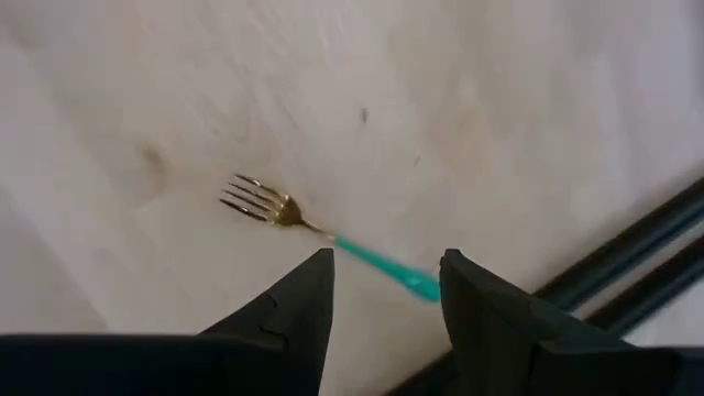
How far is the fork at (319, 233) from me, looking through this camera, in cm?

23.8 cm.

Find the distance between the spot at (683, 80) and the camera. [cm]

30.3 cm.

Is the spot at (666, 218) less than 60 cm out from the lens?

Yes.

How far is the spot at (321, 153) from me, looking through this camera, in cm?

23.3 cm.

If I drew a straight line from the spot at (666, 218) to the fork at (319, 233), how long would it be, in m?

0.301 m.

